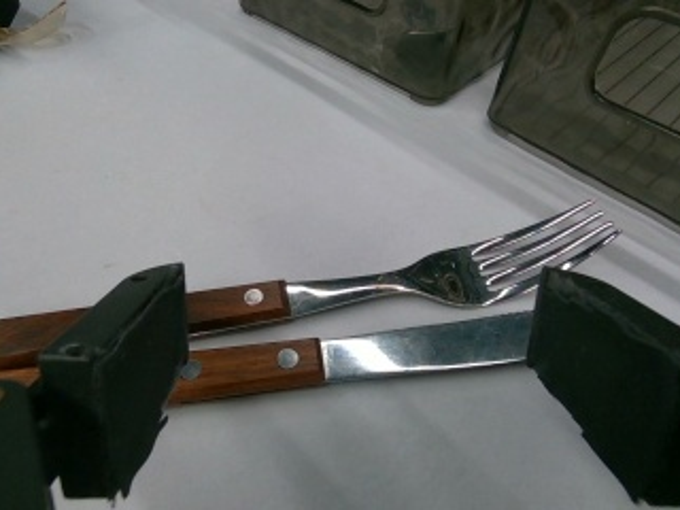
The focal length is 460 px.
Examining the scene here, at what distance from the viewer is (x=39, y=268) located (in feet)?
0.51

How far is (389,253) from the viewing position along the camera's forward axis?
164mm

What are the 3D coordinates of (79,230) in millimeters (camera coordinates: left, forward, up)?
(98, 168, 9)

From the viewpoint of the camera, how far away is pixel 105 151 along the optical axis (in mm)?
195

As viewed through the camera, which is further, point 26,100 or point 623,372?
point 26,100

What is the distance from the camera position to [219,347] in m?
0.13

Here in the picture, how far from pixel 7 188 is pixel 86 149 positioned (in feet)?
0.11

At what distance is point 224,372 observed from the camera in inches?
4.93

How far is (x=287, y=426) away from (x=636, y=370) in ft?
0.28

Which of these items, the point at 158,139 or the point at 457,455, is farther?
the point at 158,139

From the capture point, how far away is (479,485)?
11.9 centimetres

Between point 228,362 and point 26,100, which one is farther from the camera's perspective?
point 26,100

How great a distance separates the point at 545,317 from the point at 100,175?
0.571 ft

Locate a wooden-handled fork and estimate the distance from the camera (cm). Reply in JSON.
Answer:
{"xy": [455, 273], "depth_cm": 15.6}

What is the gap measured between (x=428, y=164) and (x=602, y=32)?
2.82 inches

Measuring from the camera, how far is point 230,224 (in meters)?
0.17

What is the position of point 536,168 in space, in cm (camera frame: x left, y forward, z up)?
(-8.0, 19.3, 3.5)

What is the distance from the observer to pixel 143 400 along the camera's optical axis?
6.8 cm
